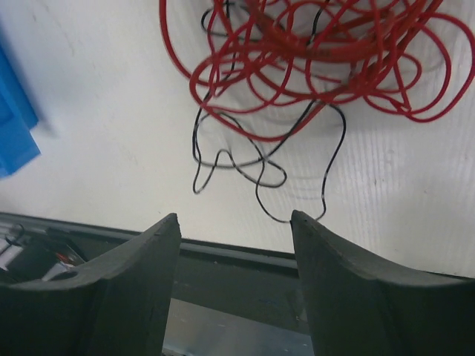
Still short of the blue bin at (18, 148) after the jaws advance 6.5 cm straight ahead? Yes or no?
Yes.
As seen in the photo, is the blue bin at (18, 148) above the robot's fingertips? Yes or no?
Yes.
